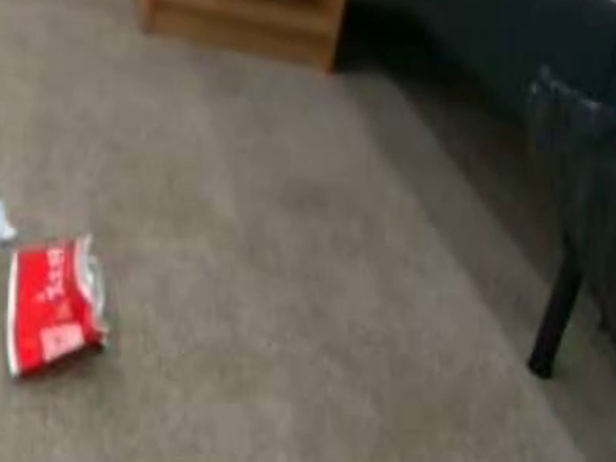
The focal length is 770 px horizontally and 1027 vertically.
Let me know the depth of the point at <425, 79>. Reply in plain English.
Around 169.1 cm.
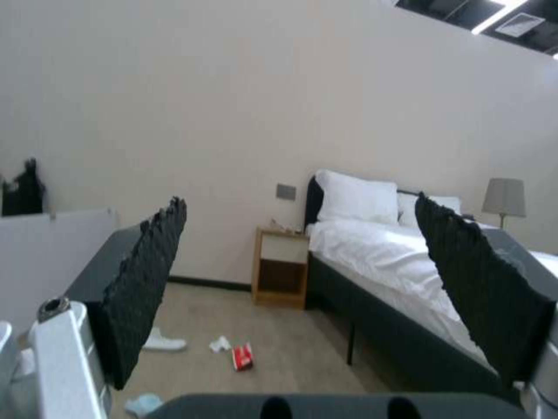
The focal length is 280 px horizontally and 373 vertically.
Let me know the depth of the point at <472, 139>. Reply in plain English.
Around 282.3 cm.
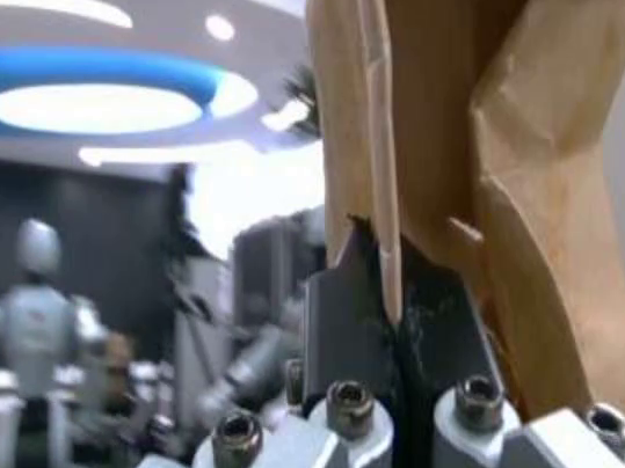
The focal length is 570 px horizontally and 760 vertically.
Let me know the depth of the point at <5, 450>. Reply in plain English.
Around 222.7 cm.
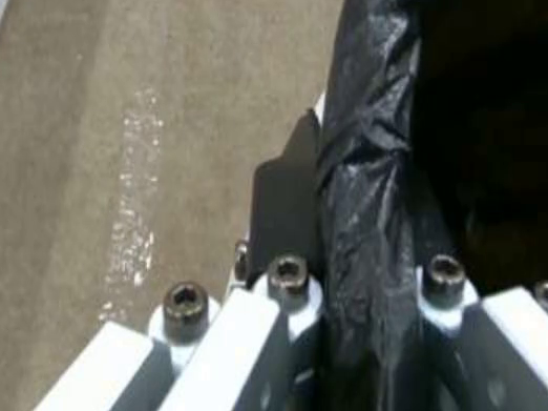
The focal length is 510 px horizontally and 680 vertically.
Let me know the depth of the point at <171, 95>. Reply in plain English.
Around 68.4 cm.
